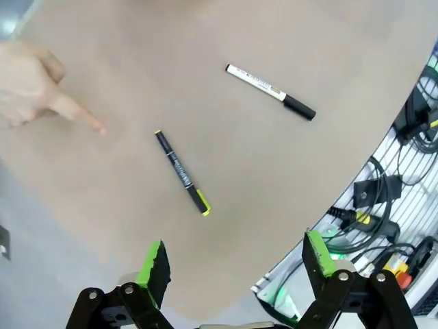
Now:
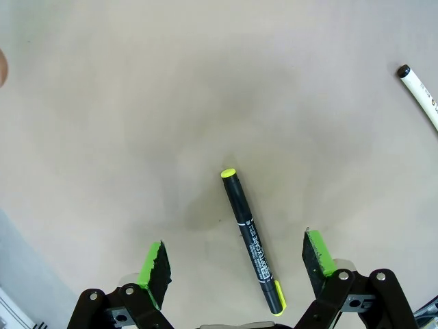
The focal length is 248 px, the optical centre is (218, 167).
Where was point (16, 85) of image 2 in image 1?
[46, 114]
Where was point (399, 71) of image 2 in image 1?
[225, 68]
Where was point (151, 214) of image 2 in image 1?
[127, 164]
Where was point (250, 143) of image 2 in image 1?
[164, 117]
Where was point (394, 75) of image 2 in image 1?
[223, 70]
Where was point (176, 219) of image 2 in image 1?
[139, 163]
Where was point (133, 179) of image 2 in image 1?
[116, 147]
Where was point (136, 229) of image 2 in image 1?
[120, 175]
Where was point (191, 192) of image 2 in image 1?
[144, 146]
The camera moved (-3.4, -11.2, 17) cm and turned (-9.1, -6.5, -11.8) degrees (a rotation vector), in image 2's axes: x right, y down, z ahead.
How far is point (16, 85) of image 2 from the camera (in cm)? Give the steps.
Same point in image 1: (46, 114)
Lens distortion: too large to triangulate
Depth by eye ~ 14.9 cm
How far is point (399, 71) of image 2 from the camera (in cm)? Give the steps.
Same point in image 1: (225, 68)
Lens distortion: too large to triangulate
Depth by eye ~ 11.3 cm
